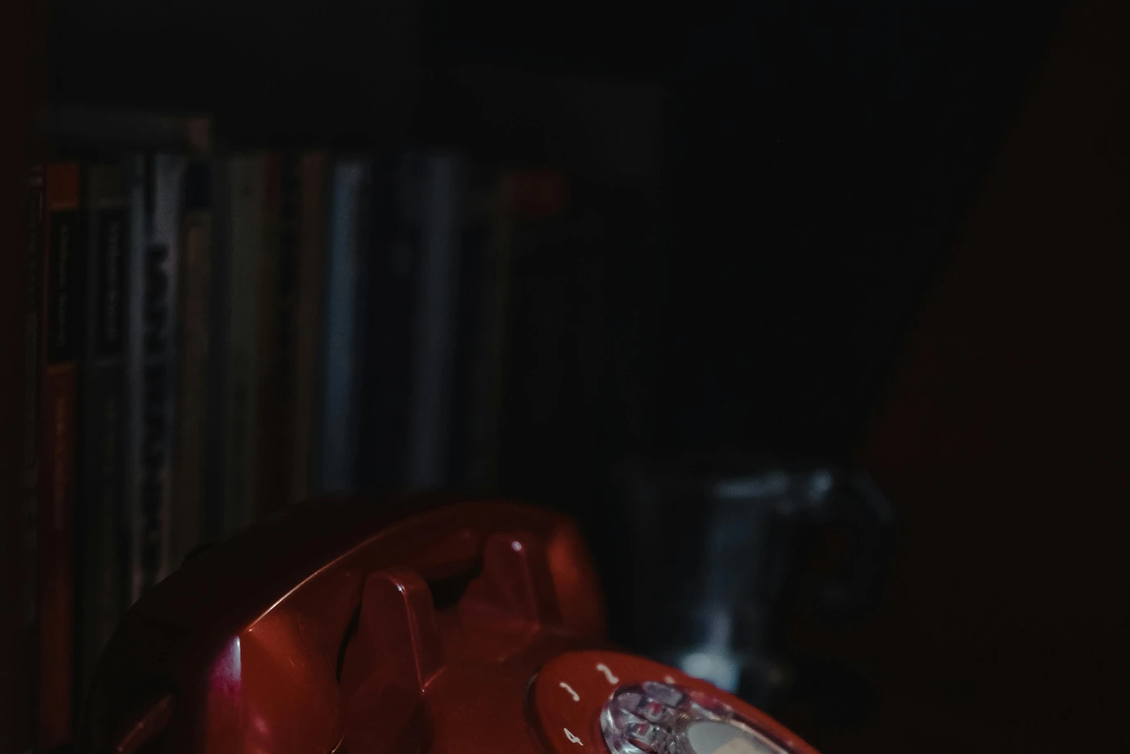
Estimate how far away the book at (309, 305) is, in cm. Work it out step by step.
Opposite edges: (312, 152), (303, 500)
True size ≈ 18.4 cm
Size in pixels = √((312 − 303)² + (500 − 152)²) = 348 px
Focal length ≈ 1680 px
Depth = focal length × true size / size in pixels = 1680 × 18.4 / 348 = 88.8 cm
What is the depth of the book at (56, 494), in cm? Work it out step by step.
Opposite edges: (63, 163), (52, 748)
True size ≈ 25.3 cm
Size in pixels = √((63 − 52)² + (748 − 163)²) = 585 px
Depth = focal length × true size / size in pixels = 1680 × 25.3 / 585 = 72.7 cm
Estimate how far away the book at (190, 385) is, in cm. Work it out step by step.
Opposite edges: (197, 158), (187, 554)
True size ≈ 19.0 cm
Size in pixels = √((197 − 187)² + (554 − 158)²) = 396 px
Depth = focal length × true size / size in pixels = 1680 × 19.0 / 396 = 80.6 cm
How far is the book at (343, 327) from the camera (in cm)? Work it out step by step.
Opposite edges: (352, 160), (331, 496)
True size ≈ 18.2 cm
Size in pixels = √((352 − 331)² + (496 − 160)²) = 337 px
Depth = focal length × true size / size in pixels = 1680 × 18.2 / 337 = 90.7 cm
